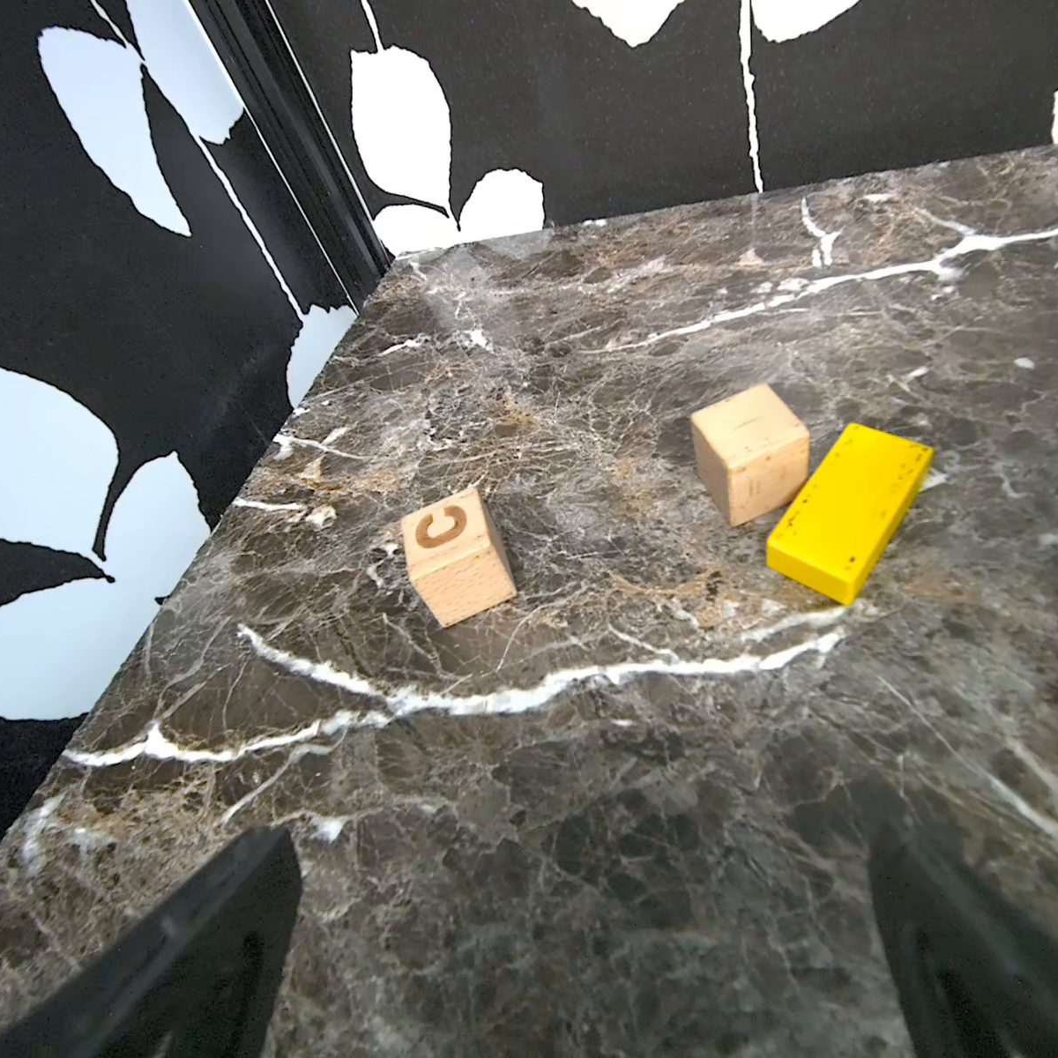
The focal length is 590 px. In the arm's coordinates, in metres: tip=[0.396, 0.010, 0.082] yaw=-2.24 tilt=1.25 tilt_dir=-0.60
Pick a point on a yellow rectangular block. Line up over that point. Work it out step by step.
Yellow rectangular block: pixel (827, 541)
Spot straight below the gripper: (644, 943)
Error right in the image ≈ 0.067 m
Error up in the image ≈ 0.090 m
Image right, in the arm's axes = (cos(yaw), sin(yaw)) = (cos(-2.24), sin(-2.24)) = (-0.620, -0.784)
Image up, in the arm's axes = (-sin(yaw), cos(yaw)) = (0.784, -0.620)
Move = error right * image right + error up * image up = 0.067 * (-0.620, -0.784) + 0.090 * (0.784, -0.620) = (0.029, -0.108) m
New position = tip + move = (0.396, 0.010) + (0.029, -0.108) = (0.425, -0.098) m
Distance to move = sqrt(0.029^2 + (-0.108)^2) = 0.112 m
Already lined up (within 0.02 m)? 0.112 >= 0.02, so no
